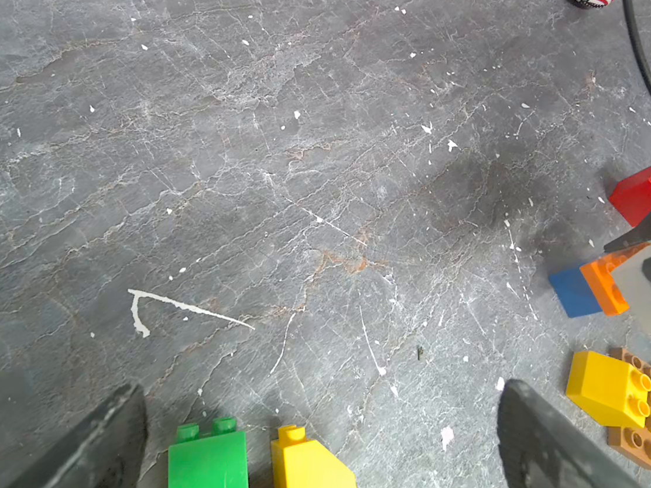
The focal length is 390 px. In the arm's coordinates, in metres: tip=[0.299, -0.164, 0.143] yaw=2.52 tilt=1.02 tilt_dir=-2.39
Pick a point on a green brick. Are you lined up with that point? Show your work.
Green brick: at (208, 463)
Going straight down, the gripper lands at: (246, 419)
Gap right in the picture ≈ -0.019 m
Gap up in the picture ≈ -0.015 m
Picture right, in the arm's axes = (cos(yaw), sin(yaw)) = (cos(2.52), sin(2.52)) = (-0.813, 0.582)
Picture up, in the arm's axes = (-sin(yaw), cos(yaw)) = (-0.582, -0.813)
Move = gap right × picture right + gap up × picture up = -0.019 × (-0.813, 0.582) + (-0.015) × (-0.582, -0.813) = (0.024, 0.001) m
New position = tip + move = (0.299, -0.164) + (0.024, 0.001) = (0.323, -0.163) m
Length of the move = √(0.024² + 0.001²) = 0.024 m
Lined up (within 0.02 m)? 0.024 ≥ 0.02, so no
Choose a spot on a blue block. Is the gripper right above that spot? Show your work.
Blue block: at (575, 295)
Going straight down, the gripper lands at: (246, 419)
Gap right in the picture ≈ 0.223 m
Gap up in the picture ≈ 0.072 m
Picture right, in the arm's axes = (cos(yaw), sin(yaw)) = (cos(2.52), sin(2.52)) = (-0.813, 0.582)
Picture up, in the arm's axes = (-sin(yaw), cos(yaw)) = (-0.582, -0.813)
Move = gap right × picture right + gap up × picture up = 0.223 × (-0.813, 0.582) + 0.072 × (-0.582, -0.813) = (-0.223, 0.071) m
New position = tip + move = (0.299, -0.164) + (-0.223, 0.071) = (0.076, -0.093) m
Length of the move = √((-0.223)² + 0.071²) = 0.234 m
Lined up (within 0.02 m)? 0.234 ≥ 0.02, so no
